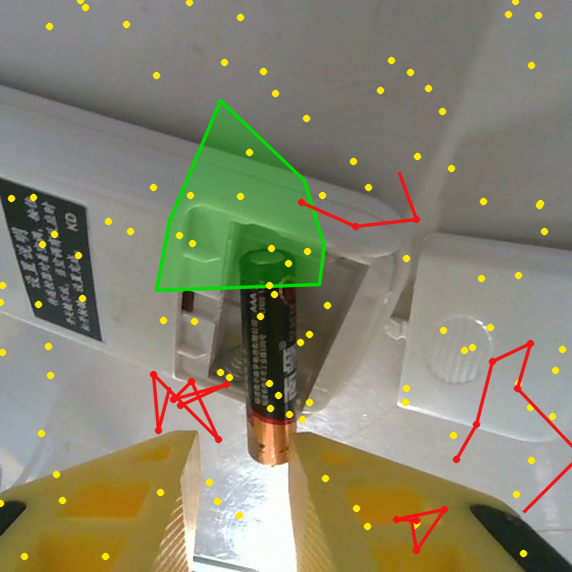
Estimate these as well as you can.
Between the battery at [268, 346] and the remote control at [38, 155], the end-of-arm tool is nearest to the battery.
